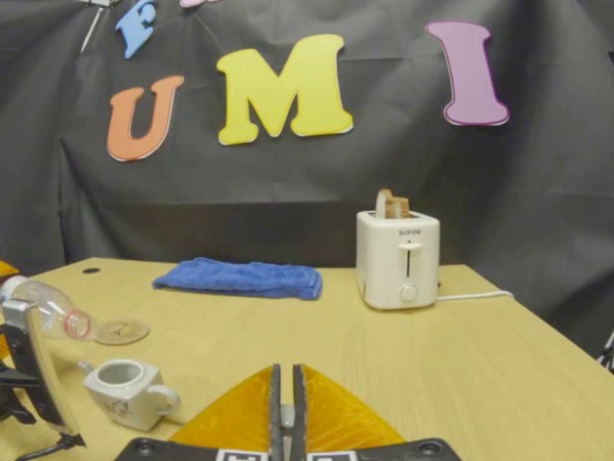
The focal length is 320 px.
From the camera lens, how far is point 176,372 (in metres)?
0.31

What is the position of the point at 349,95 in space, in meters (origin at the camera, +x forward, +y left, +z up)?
(0.663, -0.104, 0.360)

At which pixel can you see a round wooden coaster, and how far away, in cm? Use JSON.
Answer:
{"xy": [121, 331], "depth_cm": 38.9}

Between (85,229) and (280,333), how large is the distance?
0.95 m

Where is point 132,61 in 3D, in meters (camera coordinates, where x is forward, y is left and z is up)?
(0.876, 0.657, 0.737)

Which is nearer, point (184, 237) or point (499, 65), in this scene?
point (499, 65)

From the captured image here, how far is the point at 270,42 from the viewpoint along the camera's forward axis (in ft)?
2.32

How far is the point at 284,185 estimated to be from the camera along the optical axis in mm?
741

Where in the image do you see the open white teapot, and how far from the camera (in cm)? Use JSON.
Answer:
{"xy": [129, 388], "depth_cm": 18.7}

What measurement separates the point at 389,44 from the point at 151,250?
0.93 metres

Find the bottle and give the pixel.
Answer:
(50,310)

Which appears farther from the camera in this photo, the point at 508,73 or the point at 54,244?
the point at 54,244

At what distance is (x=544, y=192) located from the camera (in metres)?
0.54

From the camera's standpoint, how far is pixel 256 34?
719mm

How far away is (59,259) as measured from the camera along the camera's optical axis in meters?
0.92

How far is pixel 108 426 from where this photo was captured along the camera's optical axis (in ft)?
0.61

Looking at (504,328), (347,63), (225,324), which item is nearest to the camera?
(504,328)

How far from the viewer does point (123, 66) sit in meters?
0.89

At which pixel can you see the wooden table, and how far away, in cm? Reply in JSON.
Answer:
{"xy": [445, 377], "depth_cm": 28.2}

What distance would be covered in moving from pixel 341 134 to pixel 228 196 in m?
0.34

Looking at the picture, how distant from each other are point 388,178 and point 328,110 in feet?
0.75

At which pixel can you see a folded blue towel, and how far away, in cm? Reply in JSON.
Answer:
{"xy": [238, 278], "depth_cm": 63.5}

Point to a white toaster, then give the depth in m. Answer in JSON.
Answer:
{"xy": [398, 259], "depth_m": 0.470}
